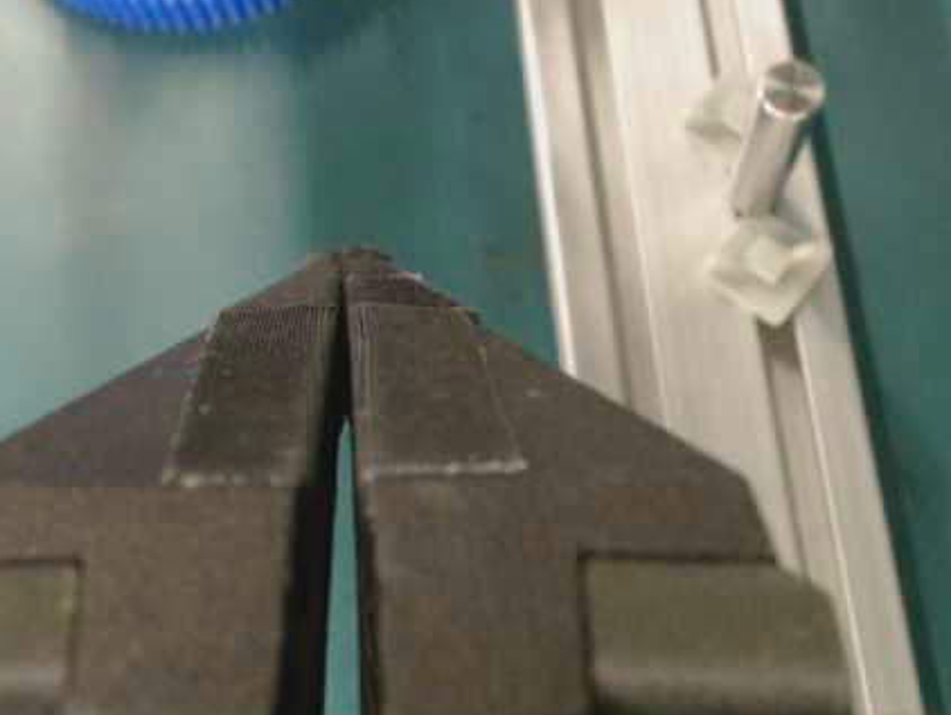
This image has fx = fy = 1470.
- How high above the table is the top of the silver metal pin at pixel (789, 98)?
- 0.079 m
